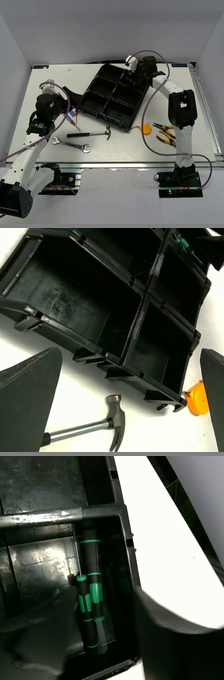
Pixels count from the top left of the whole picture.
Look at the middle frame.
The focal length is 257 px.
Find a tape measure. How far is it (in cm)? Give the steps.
Pixel: (195, 400)
Opposite edges: (193, 386), (201, 415)
Span in the image = √((201 − 193)² + (415 − 386)²) = 30 px
Real span ≈ 5.8 cm
Distance = focal length × real span / span in the image = 257 × 5.8 / 30 = 49.7 cm
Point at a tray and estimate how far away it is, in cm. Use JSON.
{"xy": [112, 290], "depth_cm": 38.2}
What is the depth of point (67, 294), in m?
0.380
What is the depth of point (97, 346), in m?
0.309
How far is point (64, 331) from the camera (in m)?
0.287
